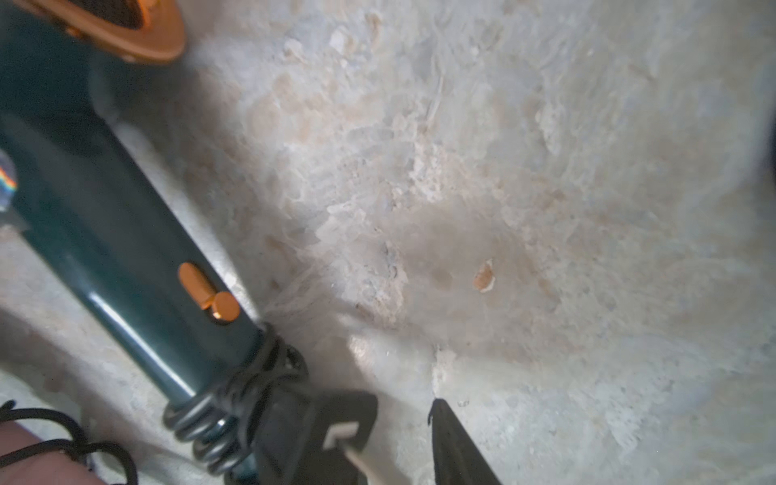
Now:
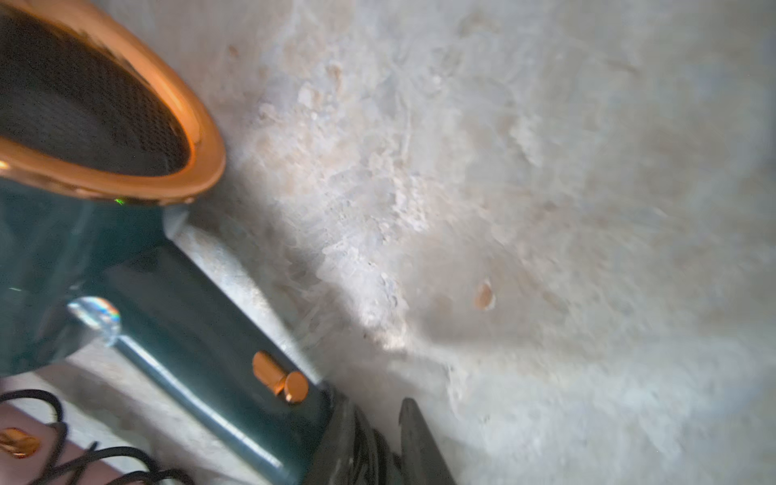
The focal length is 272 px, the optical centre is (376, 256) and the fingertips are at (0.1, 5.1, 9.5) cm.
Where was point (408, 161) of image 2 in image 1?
[432, 128]
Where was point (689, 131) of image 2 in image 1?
[688, 145]
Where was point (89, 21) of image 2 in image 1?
out of view
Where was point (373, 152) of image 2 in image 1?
[399, 112]
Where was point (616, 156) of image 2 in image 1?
[624, 157]
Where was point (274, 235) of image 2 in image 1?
[277, 185]
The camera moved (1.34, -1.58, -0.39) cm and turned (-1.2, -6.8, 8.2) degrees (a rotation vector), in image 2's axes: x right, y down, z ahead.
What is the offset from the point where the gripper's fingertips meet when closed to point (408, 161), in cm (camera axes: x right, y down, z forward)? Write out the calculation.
In image 1: (432, 128)
Lens distortion: small
With the camera's turn undone = (432, 128) rotated by (1.2, 6.8, -8.2) degrees = (447, 108)
Shift in y = 108 - 161 = -53 px
Pixels from centre = 108 - 256 = -148 px
Depth = (focal length * move down - pixels from centre * move ahead) / shift = (272 * (-1.58) - (-148) * (-0.39)) / (-53) = (-429.76 - 57.72) / (-53) = -487.48 / (-53) = 9.2 cm
Right of the camera ≈ 1.1 cm
Down from the camera ≈ -3.0 cm
Offset = (right, down, depth) - fingertips = (1.1, -3.0, 9.2) - (0.1, 5.1, 9.5) = (1.0, -8.1, -0.3) cm
Between the fingers? no
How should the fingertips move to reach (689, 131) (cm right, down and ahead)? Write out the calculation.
In image 1: (688, 145)
Lens distortion: small
With the camera's turn undone = (688, 145) rotated by (1.2, 6.8, -8.2) degrees = (755, 66)
Shift in x = 755 - 689 = 66 px
Pixels from centre = 755 - 376 = 379 px
Depth = (focal length * move right - pixels from centre * move ahead) / shift = (272 * 1.34 - 379 * (-0.39)) / 66 = (364.48 - (-147.81)) / 66 = 512.29 / 66 = 7.8 cm
Right of the camera ≈ 8.9 cm
Down from the camera ≈ -3.4 cm
Offset = (right, down, depth) - fingertips = (8.9, -3.4, 7.8) - (0.1, 5.1, 9.5) = (8.8, -8.5, -1.7) cm
Between the fingers? no
